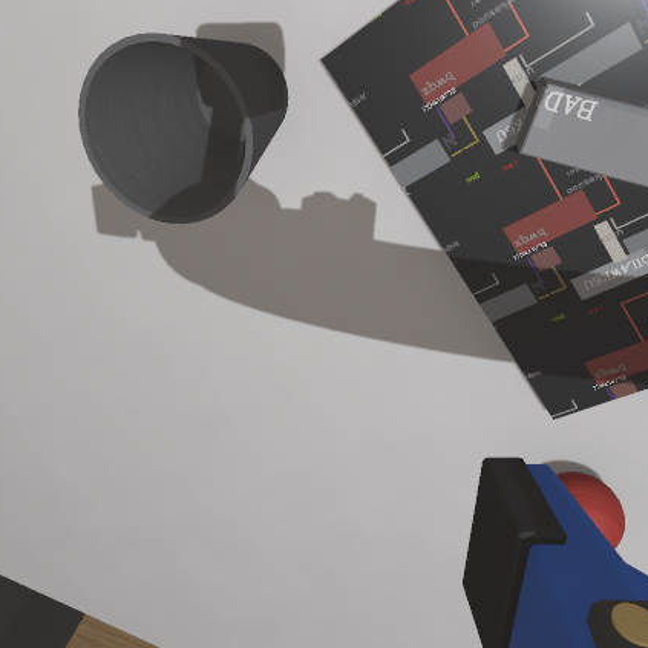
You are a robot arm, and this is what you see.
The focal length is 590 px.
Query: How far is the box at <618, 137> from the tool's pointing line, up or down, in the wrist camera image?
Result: 3.3 centimeters up
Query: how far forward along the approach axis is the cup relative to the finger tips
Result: 24.9 centimeters
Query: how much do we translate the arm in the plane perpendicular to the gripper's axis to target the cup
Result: 4.8 centimeters left and 3.3 centimeters up
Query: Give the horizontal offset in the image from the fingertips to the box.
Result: 15.1 centimeters right
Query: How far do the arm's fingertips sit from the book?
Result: 26.4 centimeters
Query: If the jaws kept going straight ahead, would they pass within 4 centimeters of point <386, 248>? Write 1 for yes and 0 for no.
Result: 0
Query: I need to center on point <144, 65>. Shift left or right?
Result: Left
